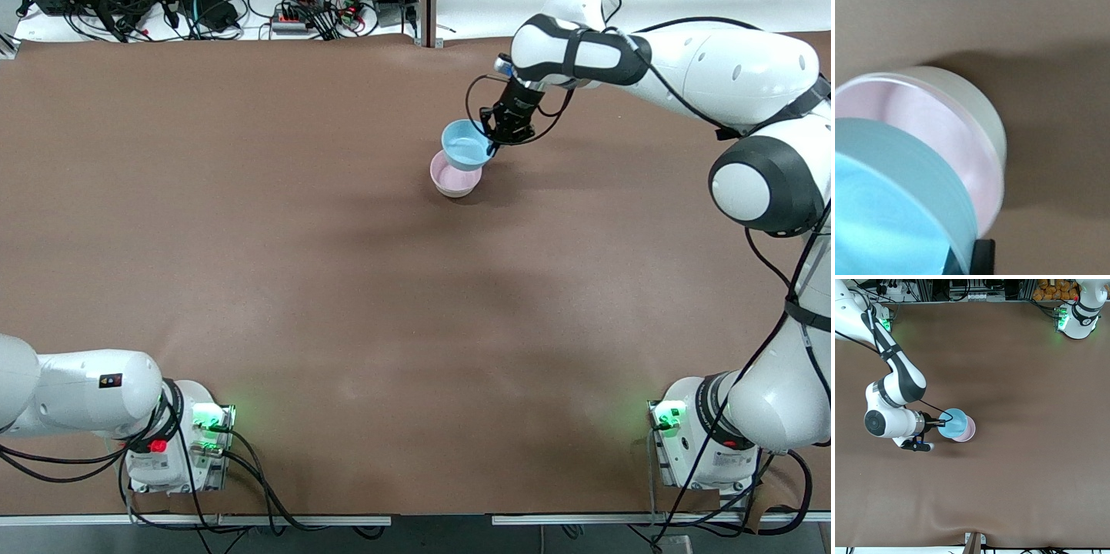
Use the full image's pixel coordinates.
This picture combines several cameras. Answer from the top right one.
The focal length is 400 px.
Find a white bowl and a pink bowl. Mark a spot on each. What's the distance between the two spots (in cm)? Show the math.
White bowl: pixel (981, 115), depth ≈ 22.4 cm
Pink bowl: pixel (930, 126), depth ≈ 26.1 cm
Offset across the image ≈ 3.6 cm
Depth offset = 26.1 - 22.4 = 3.7 cm
Distance = sqrt(offset across the image^2 + depth offset^2) = sqrt(3.6^2 + 3.7^2) = 5.2 cm
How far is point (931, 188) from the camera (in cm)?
13.7
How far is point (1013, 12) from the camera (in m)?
0.22
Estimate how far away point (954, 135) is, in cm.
25.8
